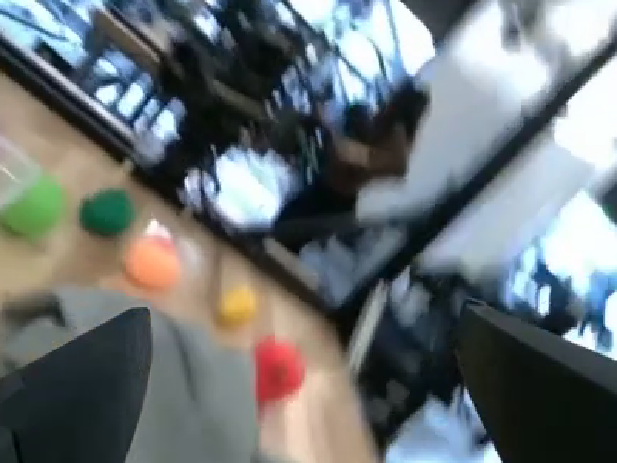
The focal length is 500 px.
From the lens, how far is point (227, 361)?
34.1 centimetres

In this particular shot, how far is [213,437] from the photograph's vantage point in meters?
0.293

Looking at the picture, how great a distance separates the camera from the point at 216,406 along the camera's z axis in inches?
12.06

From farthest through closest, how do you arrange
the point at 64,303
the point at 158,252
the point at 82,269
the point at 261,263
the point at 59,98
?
the point at 261,263 > the point at 59,98 > the point at 158,252 > the point at 82,269 > the point at 64,303

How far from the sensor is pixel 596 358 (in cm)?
8.1

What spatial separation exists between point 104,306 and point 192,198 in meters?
0.438

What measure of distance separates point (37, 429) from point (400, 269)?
79.8 cm

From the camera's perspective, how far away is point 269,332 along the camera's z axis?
0.608 metres

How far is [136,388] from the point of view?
0.300ft

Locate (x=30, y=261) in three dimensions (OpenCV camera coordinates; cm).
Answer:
(-21.6, 2.3, 36.5)

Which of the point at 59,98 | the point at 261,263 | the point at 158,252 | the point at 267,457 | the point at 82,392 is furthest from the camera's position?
the point at 261,263

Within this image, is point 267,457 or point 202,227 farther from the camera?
point 202,227

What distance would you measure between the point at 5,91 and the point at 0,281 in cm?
34.8

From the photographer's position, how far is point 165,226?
0.618m

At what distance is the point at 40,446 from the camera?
5.9 centimetres

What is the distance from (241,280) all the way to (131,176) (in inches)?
8.13

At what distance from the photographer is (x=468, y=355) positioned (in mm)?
104

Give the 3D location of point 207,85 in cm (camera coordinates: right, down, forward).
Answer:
(-10.8, -15.4, 52.3)

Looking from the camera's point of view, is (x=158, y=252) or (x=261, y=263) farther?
(x=261, y=263)

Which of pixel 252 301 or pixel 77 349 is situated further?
pixel 252 301

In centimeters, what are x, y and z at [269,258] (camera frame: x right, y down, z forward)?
(-6.5, 4.3, 78.8)

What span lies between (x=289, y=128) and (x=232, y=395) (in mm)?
337

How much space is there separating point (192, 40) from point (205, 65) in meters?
0.031
